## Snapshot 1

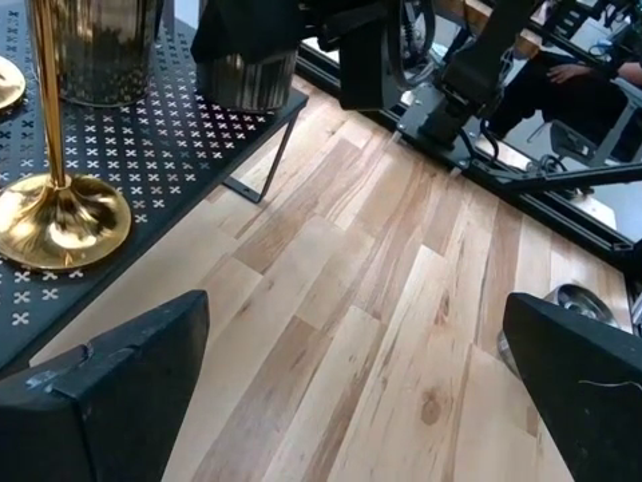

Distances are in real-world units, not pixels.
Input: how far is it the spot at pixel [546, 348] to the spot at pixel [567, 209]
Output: approx. 75.5 cm
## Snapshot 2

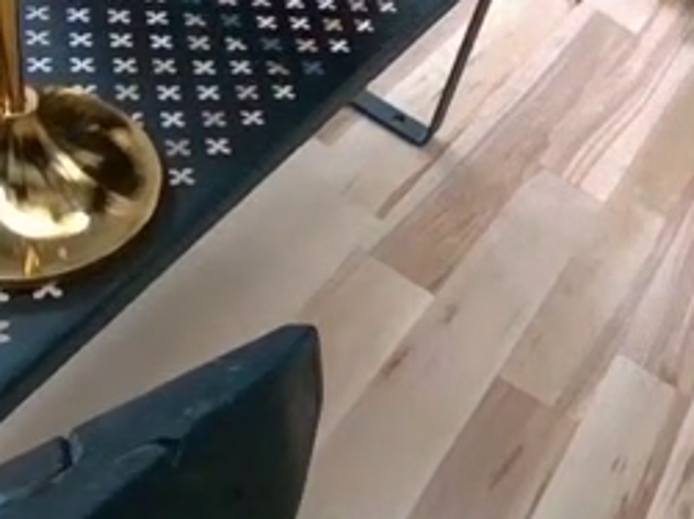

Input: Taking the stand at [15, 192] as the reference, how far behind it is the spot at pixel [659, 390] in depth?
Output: approx. 18.4 cm
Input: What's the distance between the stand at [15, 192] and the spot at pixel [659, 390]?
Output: approx. 30.4 cm
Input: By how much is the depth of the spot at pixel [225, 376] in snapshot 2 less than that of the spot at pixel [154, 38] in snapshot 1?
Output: 20.3 cm
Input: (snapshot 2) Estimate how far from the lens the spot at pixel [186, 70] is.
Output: approx. 29.0 cm
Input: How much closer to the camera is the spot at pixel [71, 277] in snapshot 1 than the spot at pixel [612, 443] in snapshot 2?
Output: 18.7 cm
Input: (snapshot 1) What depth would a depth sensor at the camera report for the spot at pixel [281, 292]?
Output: approx. 42.2 cm
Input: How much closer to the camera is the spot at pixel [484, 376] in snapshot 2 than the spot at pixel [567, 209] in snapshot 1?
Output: 33.3 cm
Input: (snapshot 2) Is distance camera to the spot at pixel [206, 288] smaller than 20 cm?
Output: nope
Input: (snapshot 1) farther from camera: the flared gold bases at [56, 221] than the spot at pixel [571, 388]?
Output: yep
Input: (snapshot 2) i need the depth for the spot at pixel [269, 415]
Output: approx. 9.6 cm
